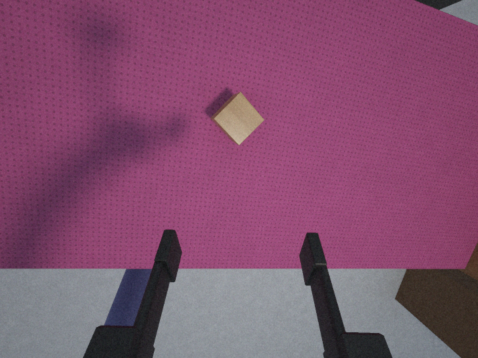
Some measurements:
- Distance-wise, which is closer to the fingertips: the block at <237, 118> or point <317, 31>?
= block at <237, 118>
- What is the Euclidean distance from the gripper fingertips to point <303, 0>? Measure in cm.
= 41.7
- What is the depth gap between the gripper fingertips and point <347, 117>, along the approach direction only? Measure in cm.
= 34.3
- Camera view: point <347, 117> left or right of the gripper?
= right
